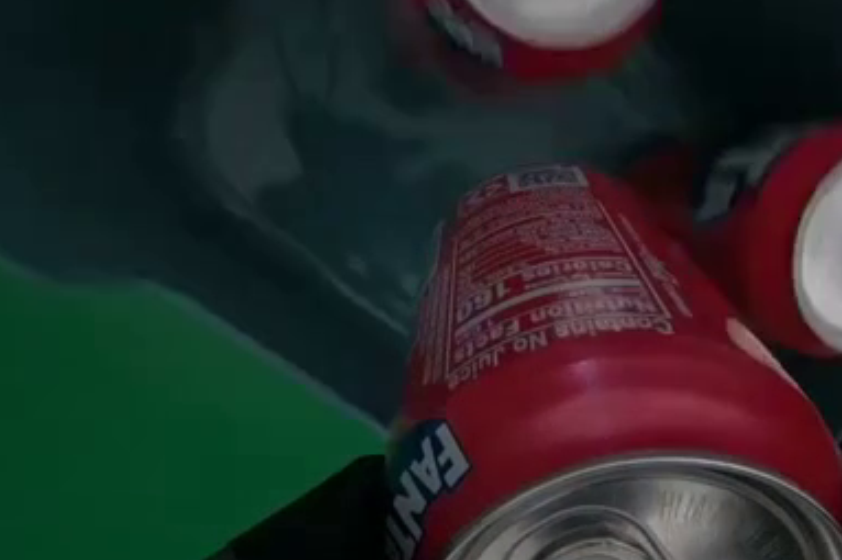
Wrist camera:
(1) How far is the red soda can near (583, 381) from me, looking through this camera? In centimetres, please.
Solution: 8.1 cm.
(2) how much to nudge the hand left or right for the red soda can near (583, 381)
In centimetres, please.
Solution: Left by 0.4 cm.
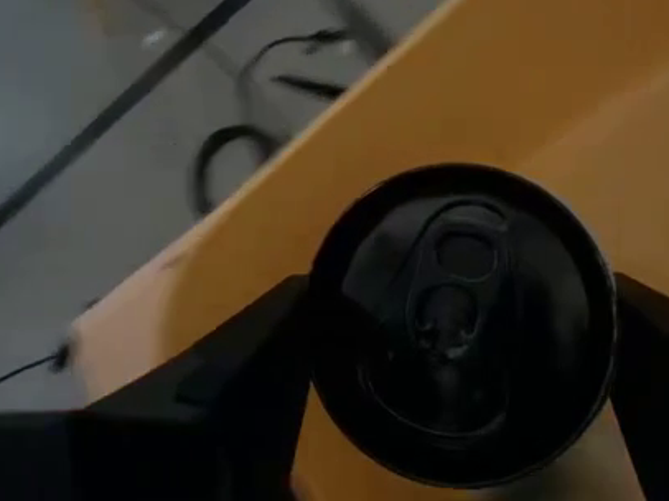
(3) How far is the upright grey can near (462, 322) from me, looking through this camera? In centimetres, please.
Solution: 9.1 cm.
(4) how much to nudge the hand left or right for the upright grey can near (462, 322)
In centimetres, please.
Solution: Right by 0.2 cm.
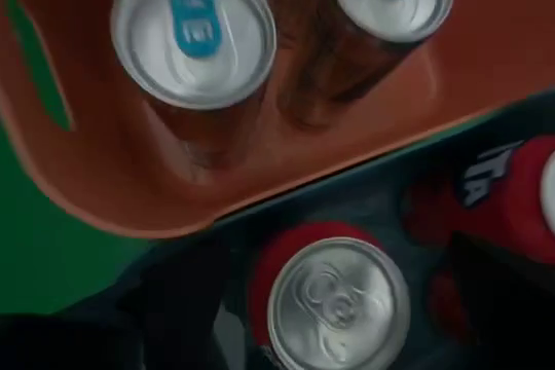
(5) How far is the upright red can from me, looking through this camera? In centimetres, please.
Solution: 12.9 cm.
